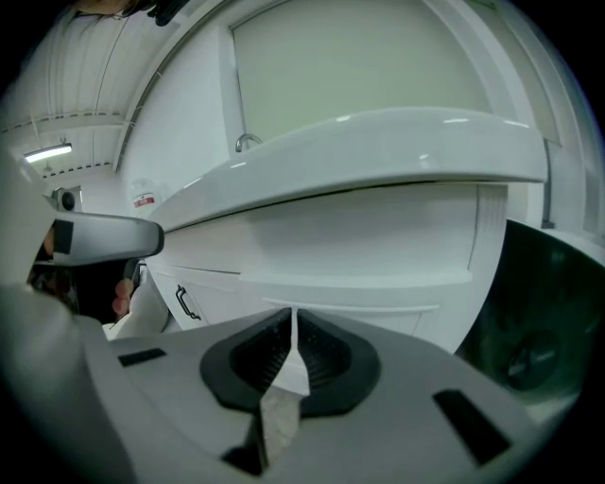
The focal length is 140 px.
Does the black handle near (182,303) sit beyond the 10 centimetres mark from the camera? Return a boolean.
True
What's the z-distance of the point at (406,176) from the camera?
About 7.9 centimetres
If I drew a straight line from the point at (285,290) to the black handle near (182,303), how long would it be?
About 39.9 centimetres
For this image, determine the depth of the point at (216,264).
About 23.2 centimetres
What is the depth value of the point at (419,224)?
About 10.6 centimetres
